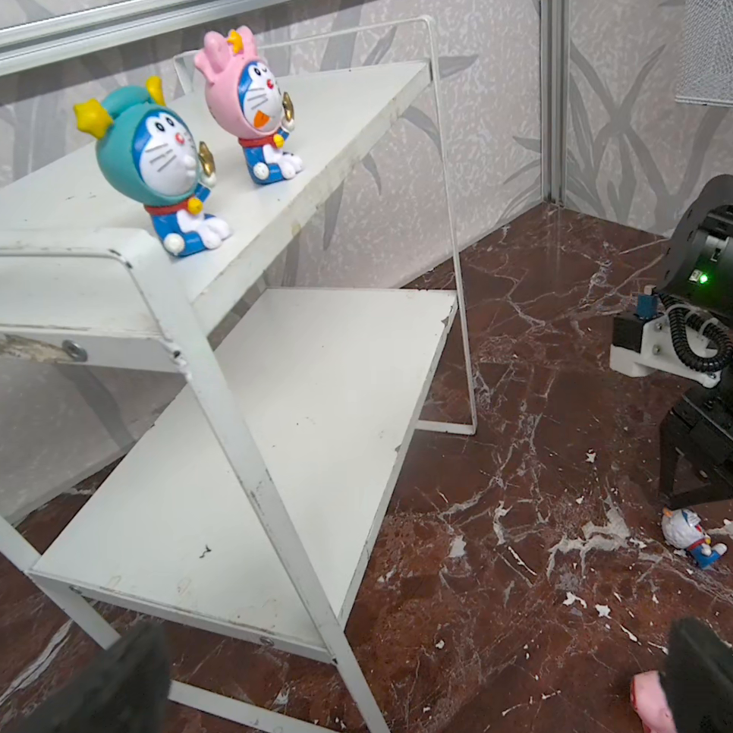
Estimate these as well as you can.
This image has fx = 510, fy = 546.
If an object at the centre and the pink-hat figurine located at column 253, row 106 were listed from right to left, would the pink-hat figurine located at column 253, row 106 be listed after or before the centre object?
Answer: After.
On a centred gripper, which side is a bumper pad against the teal-hat figurine located at column 160, row 168 least needed, left or right?
Answer: Right.
Where would the pink-hat figurine located at column 253, row 106 land, top or bottom, once the image is given a quarter-turn counterclockwise?
Answer: Bottom.
